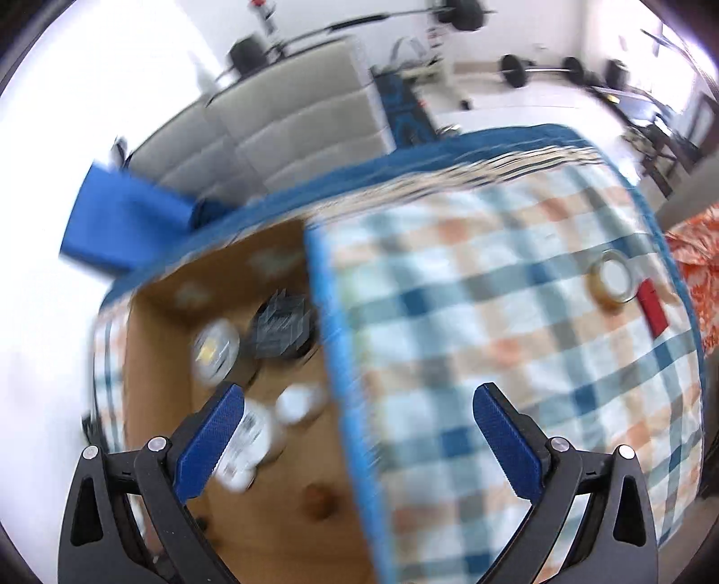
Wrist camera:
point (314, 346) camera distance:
30 centimeters
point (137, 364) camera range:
25 centimeters
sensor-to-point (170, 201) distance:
74 centimeters
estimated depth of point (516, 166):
30 centimeters
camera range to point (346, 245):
34 centimeters
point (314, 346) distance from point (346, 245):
13 centimeters
